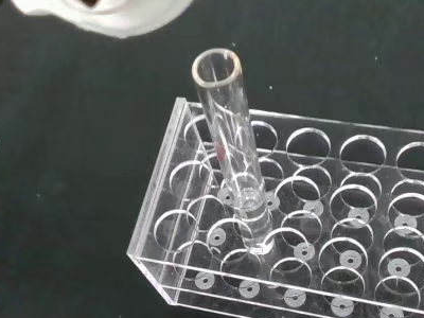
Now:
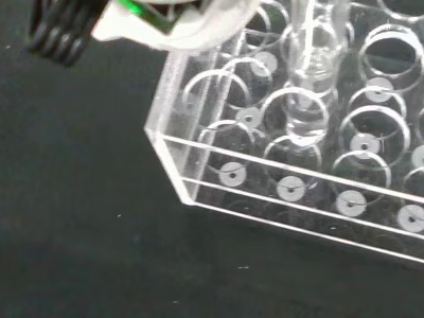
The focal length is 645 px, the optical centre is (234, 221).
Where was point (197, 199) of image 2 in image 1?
[179, 301]
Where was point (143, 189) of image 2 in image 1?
[138, 296]
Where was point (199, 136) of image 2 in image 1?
[174, 254]
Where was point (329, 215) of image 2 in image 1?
[278, 308]
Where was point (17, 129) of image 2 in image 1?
[44, 257]
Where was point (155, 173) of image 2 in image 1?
[146, 283]
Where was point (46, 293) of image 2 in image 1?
out of view
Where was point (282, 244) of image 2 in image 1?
out of view
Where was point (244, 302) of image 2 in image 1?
out of view
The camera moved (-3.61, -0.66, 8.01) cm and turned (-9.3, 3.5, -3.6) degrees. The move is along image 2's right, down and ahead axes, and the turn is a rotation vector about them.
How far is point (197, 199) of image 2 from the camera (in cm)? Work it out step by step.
Same point in image 1: (179, 301)
Lens distortion: small
With the camera's turn undone = (179, 301) rotated by (9.3, -3.5, 3.6) degrees = (138, 191)
Parallax in x = 138 - 197 = -59 px
Pixels from centre = 138 - 234 = -96 px
Depth = (focal length * move right - pixels from centre * move ahead) / parallax = (645 * (-3.61) - (-96) * 8.01) / (-59) = (-2328.45 - (-768.96)) / (-59) = -1559.49 / (-59) = 26.4 cm
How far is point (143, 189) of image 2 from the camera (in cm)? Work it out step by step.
Same point in image 1: (138, 296)
Lens distortion: small
With the camera's turn undone = (138, 296) rotated by (9.3, -3.5, 3.6) degrees = (97, 184)
Parallax in x = 97 - 143 = -46 px
Pixels from centre = 97 - 234 = -137 px
Depth = (focal length * move right - pixels from centre * move ahead) / parallax = (645 * (-3.61) - (-137) * 8.01) / (-46) = (-2328.45 - (-1097.37)) / (-46) = -1231.08 / (-46) = 26.8 cm
